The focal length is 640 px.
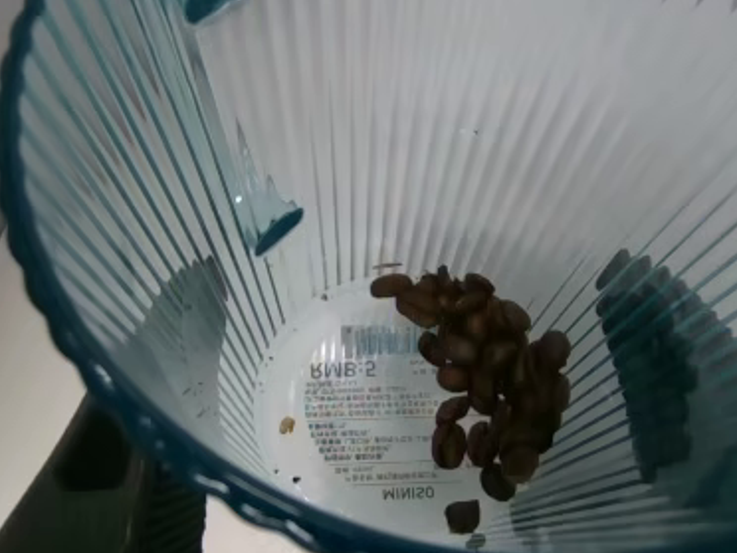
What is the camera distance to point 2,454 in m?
0.221

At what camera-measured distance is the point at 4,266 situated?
10.42 inches

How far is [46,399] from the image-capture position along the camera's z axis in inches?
9.11

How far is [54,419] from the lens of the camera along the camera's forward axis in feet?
0.744

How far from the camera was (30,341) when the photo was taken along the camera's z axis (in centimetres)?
24.4
